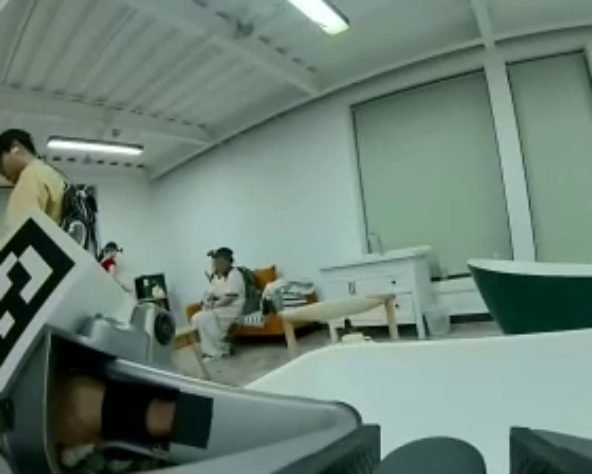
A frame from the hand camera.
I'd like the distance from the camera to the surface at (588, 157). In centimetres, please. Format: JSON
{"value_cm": 202.7}
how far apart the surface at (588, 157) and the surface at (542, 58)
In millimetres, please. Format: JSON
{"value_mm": 1125}
